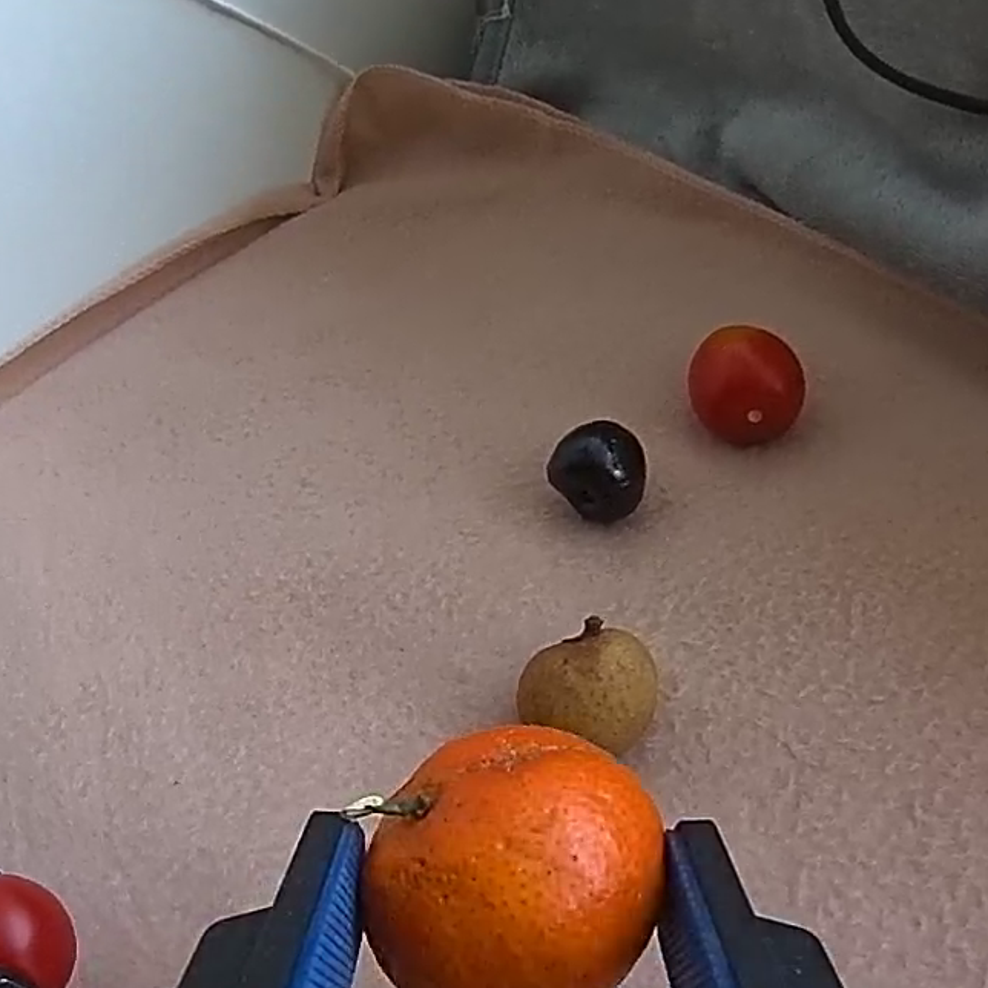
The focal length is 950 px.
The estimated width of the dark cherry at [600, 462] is 1 inch.
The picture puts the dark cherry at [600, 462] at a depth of 9 inches.
